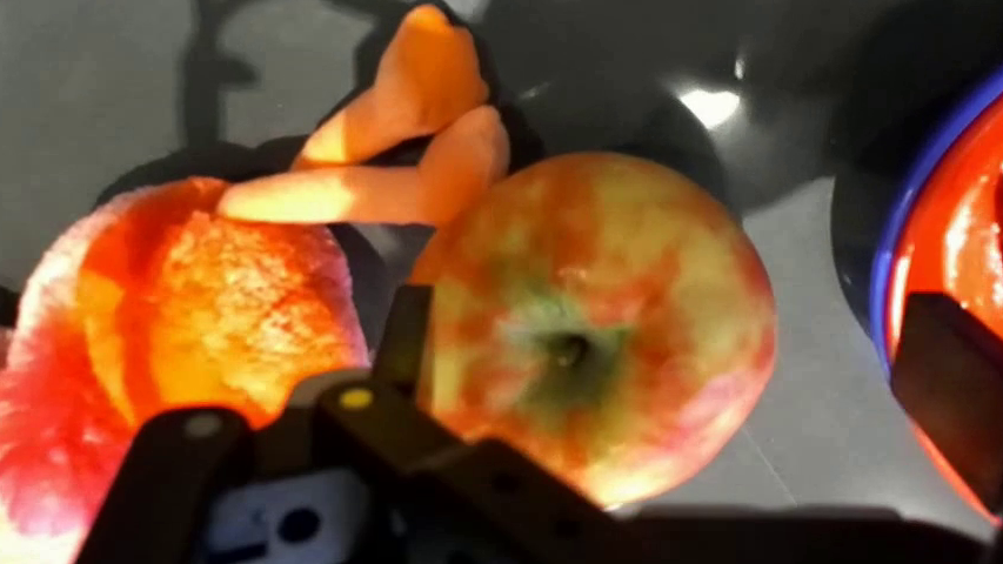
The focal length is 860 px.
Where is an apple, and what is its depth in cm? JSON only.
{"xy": [601, 331], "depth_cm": 18.9}
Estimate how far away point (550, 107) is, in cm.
24.8
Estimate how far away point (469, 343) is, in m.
0.191
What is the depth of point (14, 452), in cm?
20.9
